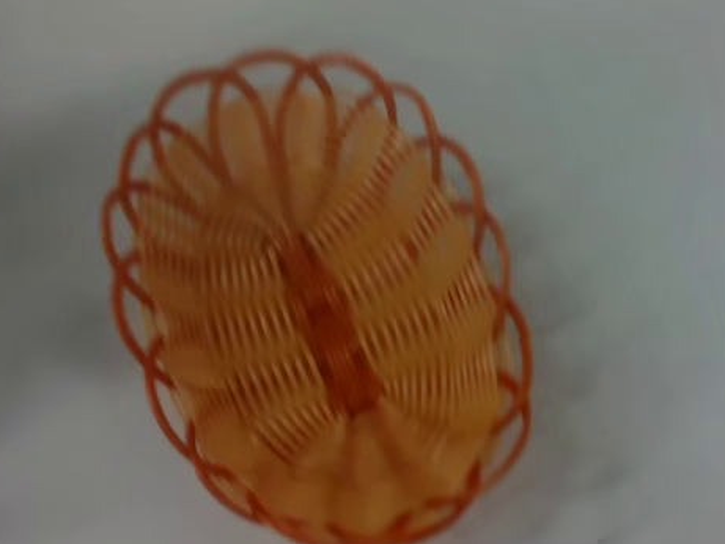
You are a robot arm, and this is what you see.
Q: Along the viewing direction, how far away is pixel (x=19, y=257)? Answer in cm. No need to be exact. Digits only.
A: 37
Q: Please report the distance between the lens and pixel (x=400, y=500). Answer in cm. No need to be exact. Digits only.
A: 29
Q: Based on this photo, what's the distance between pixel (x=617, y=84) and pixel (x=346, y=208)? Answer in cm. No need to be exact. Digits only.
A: 13
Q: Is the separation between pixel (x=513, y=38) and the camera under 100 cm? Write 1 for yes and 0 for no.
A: 1
